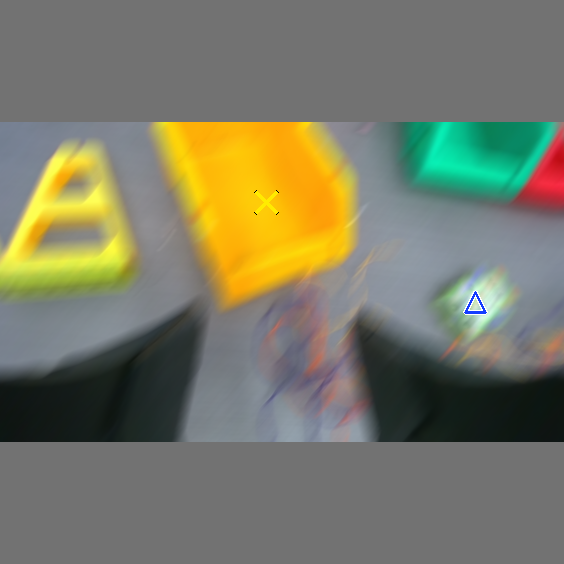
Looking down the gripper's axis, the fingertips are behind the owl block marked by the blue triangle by 8 centimetres.
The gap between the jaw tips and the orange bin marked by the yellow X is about 18 centimetres.
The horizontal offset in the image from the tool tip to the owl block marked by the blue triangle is 19 centimetres to the right.
